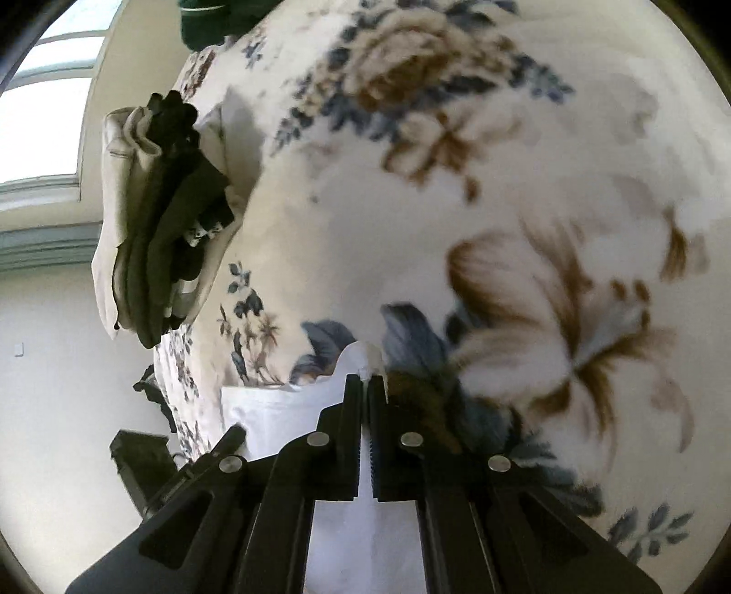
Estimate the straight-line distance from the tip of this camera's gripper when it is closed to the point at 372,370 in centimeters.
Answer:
0.7

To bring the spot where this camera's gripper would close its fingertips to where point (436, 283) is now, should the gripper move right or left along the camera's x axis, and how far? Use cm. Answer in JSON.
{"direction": "right", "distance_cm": 3.2}

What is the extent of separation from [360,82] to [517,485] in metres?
0.222

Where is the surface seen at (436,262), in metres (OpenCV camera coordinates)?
(0.033, -0.020, 0.123)

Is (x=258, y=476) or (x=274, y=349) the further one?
(x=274, y=349)

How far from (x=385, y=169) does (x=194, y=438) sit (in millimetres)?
615

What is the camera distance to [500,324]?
10.5cm

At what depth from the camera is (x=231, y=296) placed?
0.264 m

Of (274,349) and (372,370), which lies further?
(274,349)

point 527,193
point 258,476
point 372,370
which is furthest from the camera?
point 372,370

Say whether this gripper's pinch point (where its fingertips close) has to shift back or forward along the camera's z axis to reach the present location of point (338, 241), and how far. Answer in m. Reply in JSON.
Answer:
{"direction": "forward", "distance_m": 0.034}

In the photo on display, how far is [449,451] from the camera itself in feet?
0.233

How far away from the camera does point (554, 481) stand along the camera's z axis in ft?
0.273

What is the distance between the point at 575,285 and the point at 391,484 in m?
0.094

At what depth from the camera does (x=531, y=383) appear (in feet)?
0.313

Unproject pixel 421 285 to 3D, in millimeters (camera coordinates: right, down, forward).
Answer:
(27, -10, 129)

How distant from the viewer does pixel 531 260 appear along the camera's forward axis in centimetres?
9.5

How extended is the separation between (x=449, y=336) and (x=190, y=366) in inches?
17.64

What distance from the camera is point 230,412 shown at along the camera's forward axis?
272 mm

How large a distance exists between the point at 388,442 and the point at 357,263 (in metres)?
0.101

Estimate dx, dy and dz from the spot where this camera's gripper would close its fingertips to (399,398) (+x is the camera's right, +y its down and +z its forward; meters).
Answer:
(0.017, 0.012, 0.011)

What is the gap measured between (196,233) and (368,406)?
0.733 ft

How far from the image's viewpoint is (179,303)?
0.991ft

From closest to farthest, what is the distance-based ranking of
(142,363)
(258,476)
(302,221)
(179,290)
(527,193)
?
(258,476) → (527,193) → (302,221) → (179,290) → (142,363)

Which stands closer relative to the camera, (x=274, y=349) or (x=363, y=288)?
(x=363, y=288)

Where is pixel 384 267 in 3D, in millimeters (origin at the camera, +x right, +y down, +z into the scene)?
(11, -20, 142)

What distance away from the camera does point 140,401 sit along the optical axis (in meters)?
1.352
